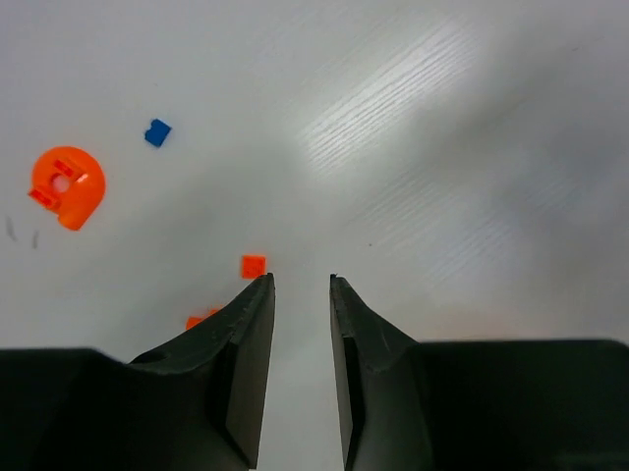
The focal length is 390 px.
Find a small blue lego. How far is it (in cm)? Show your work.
Location: (155, 134)
Edge pixels: (150, 143), (163, 122)
Span in pixels = sqrt((163 - 150)^2 + (143 - 122)^2) = 25 px
True span ≈ 1.6 cm
Distance = focal length * true span / span in pixels = 390 * 1.6 / 25 = 25.0 cm
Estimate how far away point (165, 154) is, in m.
0.26
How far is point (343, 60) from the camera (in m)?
0.26
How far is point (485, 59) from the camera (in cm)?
26.5
